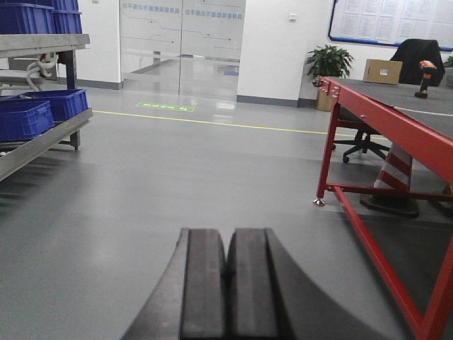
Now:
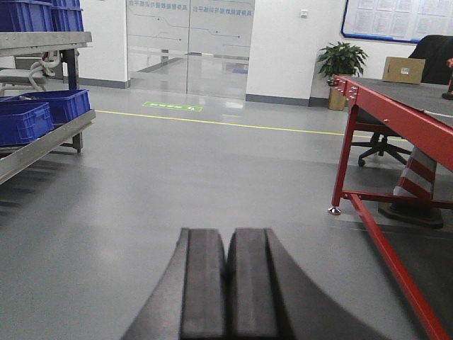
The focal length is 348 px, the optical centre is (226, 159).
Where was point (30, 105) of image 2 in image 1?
[32, 103]
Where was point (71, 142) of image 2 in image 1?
[68, 139]
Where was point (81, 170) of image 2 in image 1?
[79, 166]
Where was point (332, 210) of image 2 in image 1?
[317, 202]
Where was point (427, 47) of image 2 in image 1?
[406, 50]
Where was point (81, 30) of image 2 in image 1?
[79, 32]
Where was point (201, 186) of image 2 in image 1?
[194, 181]
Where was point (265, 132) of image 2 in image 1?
[255, 131]
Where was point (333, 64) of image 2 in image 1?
[321, 67]
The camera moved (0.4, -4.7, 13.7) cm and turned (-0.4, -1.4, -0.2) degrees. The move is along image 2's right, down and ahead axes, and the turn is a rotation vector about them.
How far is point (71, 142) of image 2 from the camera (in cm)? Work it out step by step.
Match in image 1: (68, 139)
Lens distortion: small
With the camera's turn undone = (68, 139) rotated by (0.4, 1.4, 0.2) degrees = (78, 136)
Shift in x = 78 - 71 = 7 px, too small to triangulate
Depth by eye ≈ 284.8 cm
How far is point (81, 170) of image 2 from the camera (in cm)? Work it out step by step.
Match in image 1: (79, 166)
Lens distortion: small
With the camera's turn undone = (79, 166) rotated by (0.4, 1.4, 0.2) degrees = (89, 163)
Shift in x = 89 - 81 = 8 px, too small to triangulate
Depth by eye ≈ 244.6 cm
